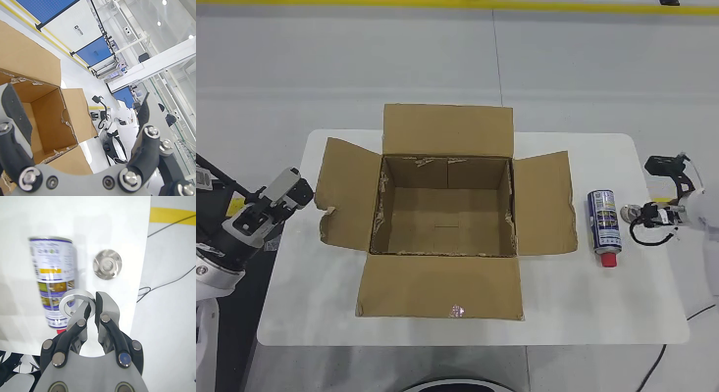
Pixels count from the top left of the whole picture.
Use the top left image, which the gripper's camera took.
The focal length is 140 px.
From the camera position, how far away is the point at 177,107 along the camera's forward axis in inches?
298.52

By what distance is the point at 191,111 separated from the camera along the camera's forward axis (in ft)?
24.11

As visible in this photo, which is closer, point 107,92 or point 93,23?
point 93,23

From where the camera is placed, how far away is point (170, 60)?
594.6 centimetres

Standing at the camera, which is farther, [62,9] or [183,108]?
[183,108]

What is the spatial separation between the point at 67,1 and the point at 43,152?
95.72 inches

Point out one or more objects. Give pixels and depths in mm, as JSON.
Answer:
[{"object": "box", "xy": [24, 65], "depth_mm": 351}]

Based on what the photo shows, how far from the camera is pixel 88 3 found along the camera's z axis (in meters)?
2.29

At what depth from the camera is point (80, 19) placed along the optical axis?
2558 millimetres

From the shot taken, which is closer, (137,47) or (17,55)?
(17,55)

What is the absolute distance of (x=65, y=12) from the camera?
226.9cm

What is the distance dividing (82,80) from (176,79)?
575.2cm

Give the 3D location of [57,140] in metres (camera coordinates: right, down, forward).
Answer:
(-0.161, 0.168, 0.530)

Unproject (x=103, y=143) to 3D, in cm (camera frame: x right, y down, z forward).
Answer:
(11.7, 96.7, 298.5)

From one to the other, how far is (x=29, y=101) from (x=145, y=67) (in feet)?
20.98

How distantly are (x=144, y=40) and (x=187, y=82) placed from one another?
10.241 feet

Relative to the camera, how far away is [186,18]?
5867 mm

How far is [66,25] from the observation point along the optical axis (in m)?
2.58
